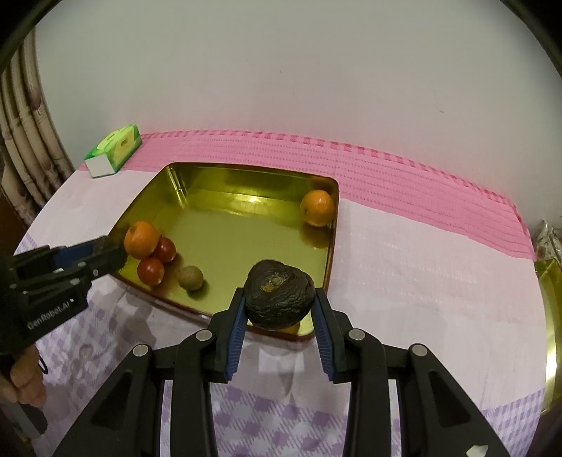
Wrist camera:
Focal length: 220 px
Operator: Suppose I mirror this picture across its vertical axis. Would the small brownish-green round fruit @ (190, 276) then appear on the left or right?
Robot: right
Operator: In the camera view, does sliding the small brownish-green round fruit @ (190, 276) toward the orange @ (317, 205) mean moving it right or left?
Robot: right
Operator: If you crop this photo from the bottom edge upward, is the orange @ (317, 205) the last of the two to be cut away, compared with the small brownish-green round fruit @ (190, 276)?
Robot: yes
